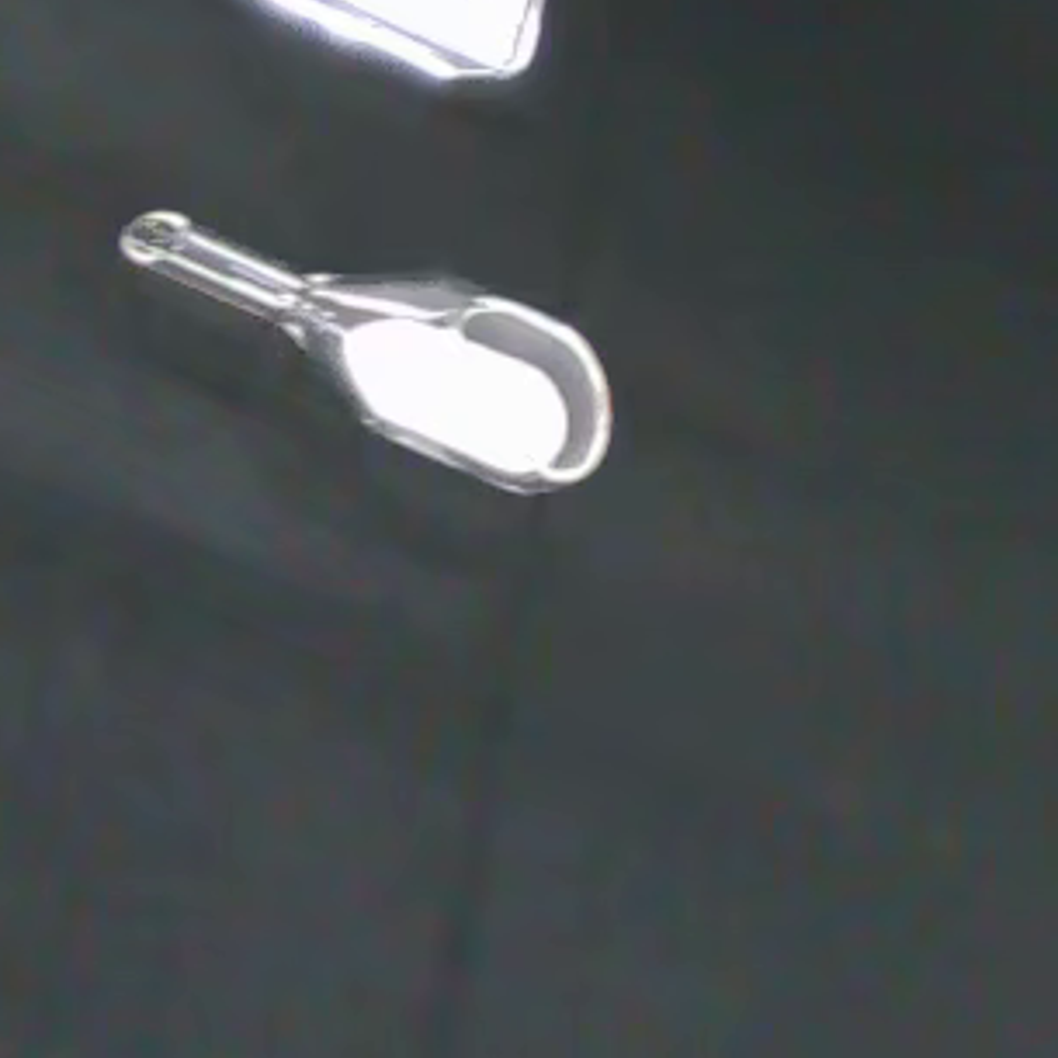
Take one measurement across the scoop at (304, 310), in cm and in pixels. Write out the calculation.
True size ≈ 10.9 cm
Endpoints: (122, 235), (609, 437)
Size in the image = √((609 - 122)² + (437 - 235)²) = 527 px
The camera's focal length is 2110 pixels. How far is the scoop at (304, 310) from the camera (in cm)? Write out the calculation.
Distance from the camera = focal length · true size / size in the image = 2110 · 10.9 / 527 = 43.6 cm
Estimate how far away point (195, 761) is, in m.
0.39
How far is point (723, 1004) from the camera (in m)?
0.42
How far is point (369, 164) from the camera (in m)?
0.45
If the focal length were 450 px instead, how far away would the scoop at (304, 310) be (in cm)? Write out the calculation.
Distance from the camera = focal length · true size / size in the image = 450 · 10.9 / 527 = 9.3 cm
